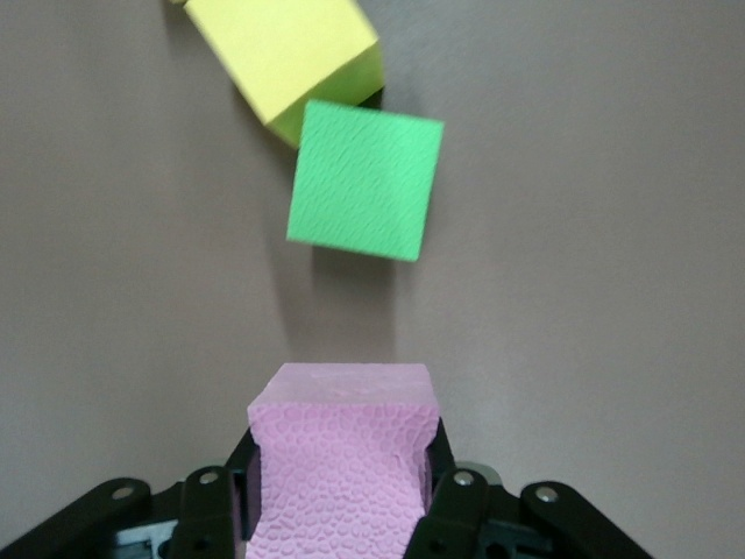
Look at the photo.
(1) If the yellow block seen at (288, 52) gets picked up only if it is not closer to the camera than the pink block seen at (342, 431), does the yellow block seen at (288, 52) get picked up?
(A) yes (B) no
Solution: A
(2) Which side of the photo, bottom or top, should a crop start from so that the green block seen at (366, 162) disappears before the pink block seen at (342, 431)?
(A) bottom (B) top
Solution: B
